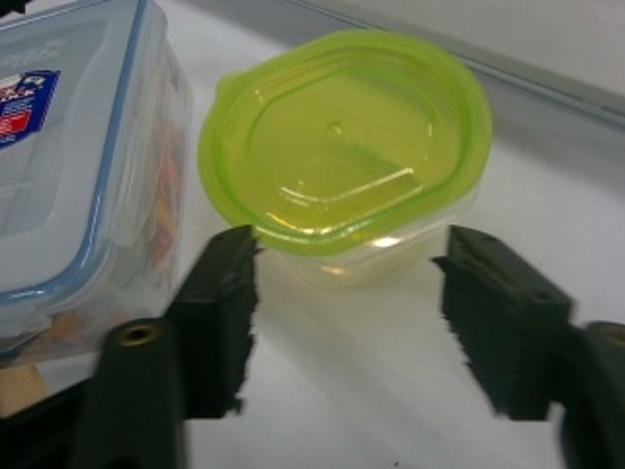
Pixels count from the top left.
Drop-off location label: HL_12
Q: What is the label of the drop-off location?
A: The drop-off location label is HL_12.
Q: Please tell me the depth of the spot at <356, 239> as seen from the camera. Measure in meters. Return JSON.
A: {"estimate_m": 0.137}
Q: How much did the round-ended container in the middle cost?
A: I can't tell its price from the photo.
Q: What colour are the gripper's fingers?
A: The gripper's fingers are black.
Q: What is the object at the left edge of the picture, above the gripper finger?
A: A clear plastic storage container
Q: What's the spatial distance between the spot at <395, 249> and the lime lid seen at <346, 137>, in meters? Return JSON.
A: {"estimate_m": 0.059}
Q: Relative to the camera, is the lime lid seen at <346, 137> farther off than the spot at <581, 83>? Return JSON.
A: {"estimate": false}
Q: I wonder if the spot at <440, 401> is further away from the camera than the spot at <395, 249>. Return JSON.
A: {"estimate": false}
